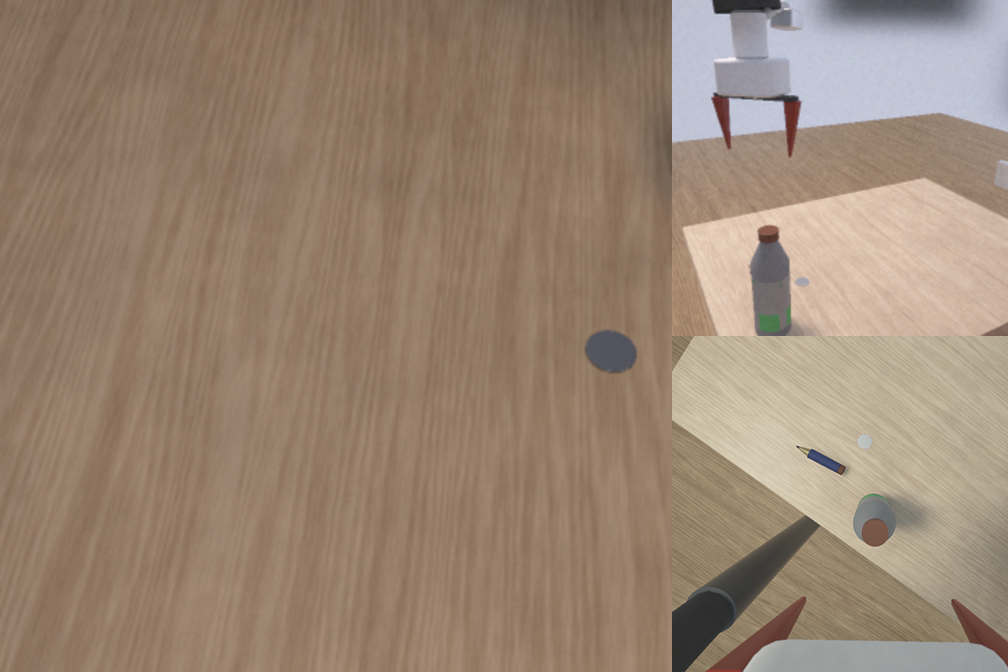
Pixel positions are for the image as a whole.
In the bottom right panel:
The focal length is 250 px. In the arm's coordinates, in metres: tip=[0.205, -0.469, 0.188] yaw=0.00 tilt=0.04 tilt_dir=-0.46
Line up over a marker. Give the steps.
Marker: pixel (823, 460)
Spot straight below the gripper: (875, 544)
Error right in the picture ≈ -0.084 m
Error up in the picture ≈ 0.097 m
Picture right, in the arm's axes = (cos(yaw), sin(yaw)) = (cos(0.00), sin(0.00)) = (1.000, 0.000)
Picture up, in the arm's axes = (-sin(yaw), cos(yaw)) = (0.000, 1.000)
Move = error right × picture right + error up × picture up = -0.084 × (1.000, 0.000) + 0.097 × (0.000, 1.000) = (-0.084, 0.097) m
New position = tip + move = (0.205, -0.469) + (-0.084, 0.097) = (0.121, -0.372) m
Distance to move = √((-0.084)² + 0.097²) = 0.128 m
Lined up before moving (within 0.02 m)? 0.128 ≥ 0.02, so no
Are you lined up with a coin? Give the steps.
Coin: pixel (864, 441)
Spot straight below the gripper: (875, 544)
Error right in the picture ≈ -0.016 m
Error up in the picture ≈ 0.130 m
Picture right, in the arm's axes = (cos(yaw), sin(yaw)) = (cos(0.00), sin(0.00)) = (1.000, 0.000)
Picture up, in the arm's axes = (-sin(yaw), cos(yaw)) = (0.000, 1.000)
Move = error right × picture right + error up × picture up = -0.016 × (1.000, 0.000) + 0.130 × (0.000, 1.000) = (-0.016, 0.130) m
New position = tip + move = (0.205, -0.469) + (-0.016, 0.130) = (0.189, -0.339) m
Distance to move = √((-0.016)² + 0.130²) = 0.131 m
Lined up (within 0.02 m)? 0.131 ≥ 0.02, so no
